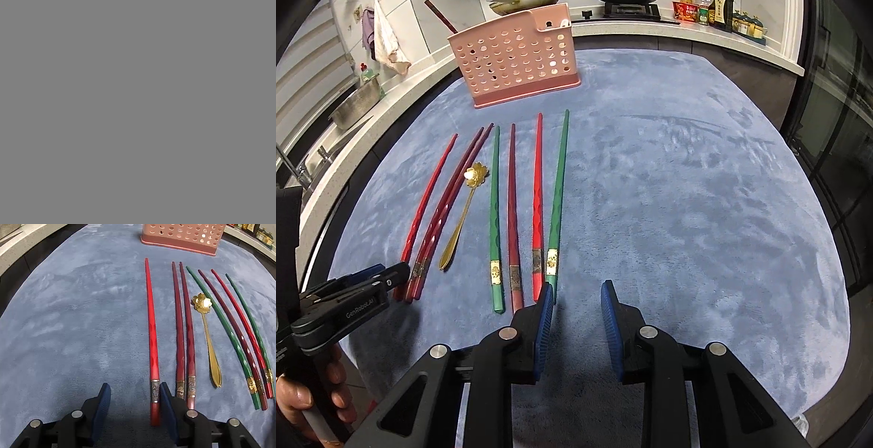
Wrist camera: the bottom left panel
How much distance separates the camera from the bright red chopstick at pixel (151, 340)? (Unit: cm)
About 14.3 cm from the camera.
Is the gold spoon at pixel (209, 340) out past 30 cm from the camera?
No
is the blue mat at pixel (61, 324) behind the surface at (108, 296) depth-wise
No
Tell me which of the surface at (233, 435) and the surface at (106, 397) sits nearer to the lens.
The surface at (233, 435) is the nearer one.
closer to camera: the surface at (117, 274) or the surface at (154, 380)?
The closer one is the surface at (154, 380).
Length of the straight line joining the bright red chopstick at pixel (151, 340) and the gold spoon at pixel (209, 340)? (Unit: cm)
Around 6.7 cm, point to point.
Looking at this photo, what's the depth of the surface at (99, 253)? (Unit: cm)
I'd say 24.2 cm.
